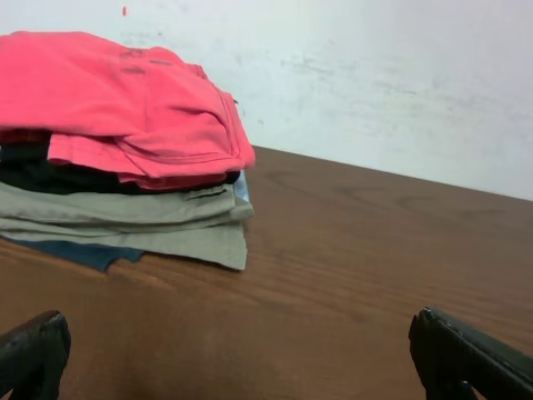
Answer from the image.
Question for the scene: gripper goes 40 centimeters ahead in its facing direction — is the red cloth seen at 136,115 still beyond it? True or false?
false
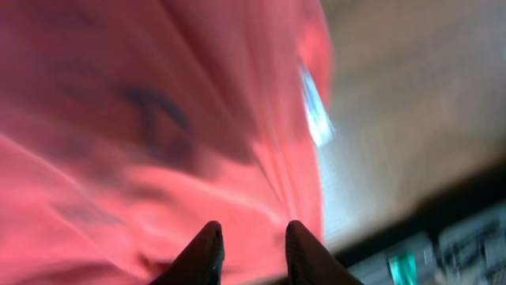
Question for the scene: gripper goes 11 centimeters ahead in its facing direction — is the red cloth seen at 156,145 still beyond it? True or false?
false
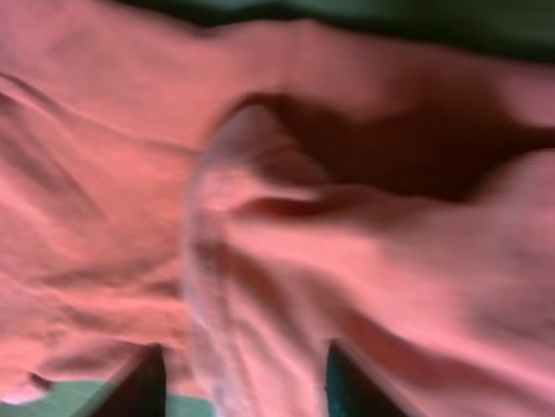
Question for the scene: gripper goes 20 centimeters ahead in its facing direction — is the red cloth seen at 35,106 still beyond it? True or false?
false
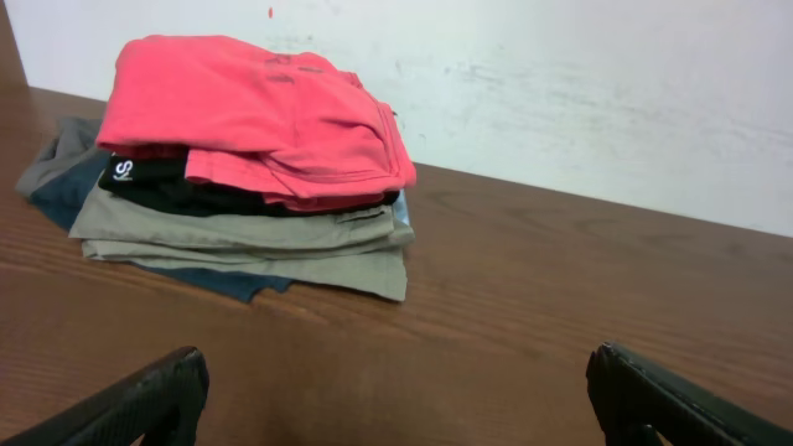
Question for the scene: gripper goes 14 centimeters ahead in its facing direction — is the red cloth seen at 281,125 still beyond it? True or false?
true
